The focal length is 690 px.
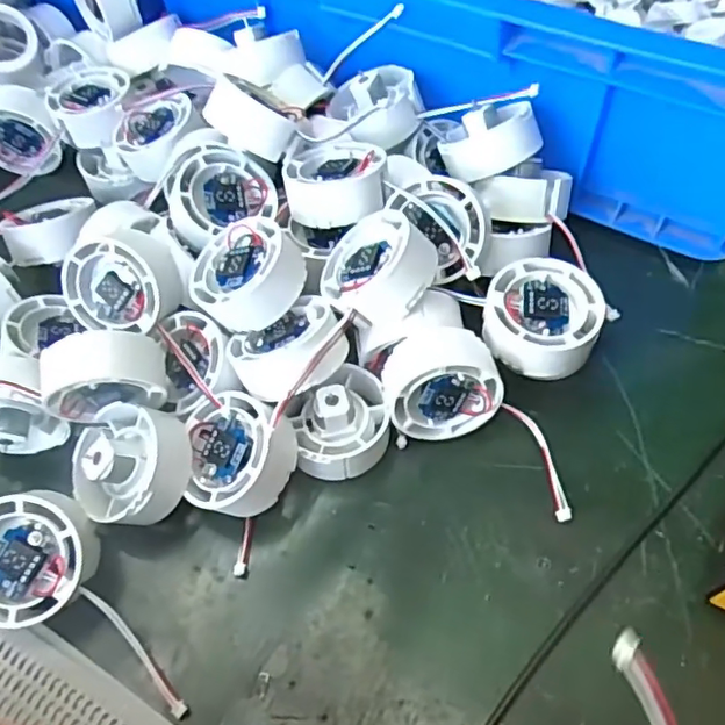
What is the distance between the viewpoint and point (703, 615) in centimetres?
29.6

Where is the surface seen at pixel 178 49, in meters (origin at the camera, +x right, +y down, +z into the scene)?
(-0.115, -0.196, 0.432)

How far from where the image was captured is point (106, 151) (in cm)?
43.7

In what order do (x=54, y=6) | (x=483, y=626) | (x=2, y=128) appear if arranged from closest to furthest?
(x=483, y=626)
(x=2, y=128)
(x=54, y=6)

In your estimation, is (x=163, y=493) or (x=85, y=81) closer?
(x=163, y=493)

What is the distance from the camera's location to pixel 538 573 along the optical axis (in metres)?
0.307

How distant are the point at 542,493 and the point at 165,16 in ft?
1.265

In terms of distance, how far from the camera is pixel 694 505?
1.056 ft

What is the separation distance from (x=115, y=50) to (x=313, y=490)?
0.330m

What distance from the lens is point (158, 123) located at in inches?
16.61

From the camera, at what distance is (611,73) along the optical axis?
343 millimetres

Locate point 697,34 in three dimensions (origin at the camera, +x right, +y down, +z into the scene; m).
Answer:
(0.219, -0.215, 0.451)

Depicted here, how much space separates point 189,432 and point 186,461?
0.049ft

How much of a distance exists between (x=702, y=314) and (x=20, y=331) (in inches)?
14.27

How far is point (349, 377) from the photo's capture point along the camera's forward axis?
1.156 ft

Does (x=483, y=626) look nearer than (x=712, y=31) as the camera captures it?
Yes

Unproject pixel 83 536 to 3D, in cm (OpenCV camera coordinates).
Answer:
(-12.1, 7.5, 29.8)

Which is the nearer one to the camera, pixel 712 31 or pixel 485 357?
pixel 485 357

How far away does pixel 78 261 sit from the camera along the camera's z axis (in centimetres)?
34.6

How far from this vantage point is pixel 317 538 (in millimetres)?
321

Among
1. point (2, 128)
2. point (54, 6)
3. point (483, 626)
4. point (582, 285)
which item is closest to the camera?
point (483, 626)

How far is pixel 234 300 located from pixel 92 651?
0.540 ft

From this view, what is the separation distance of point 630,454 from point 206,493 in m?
0.204
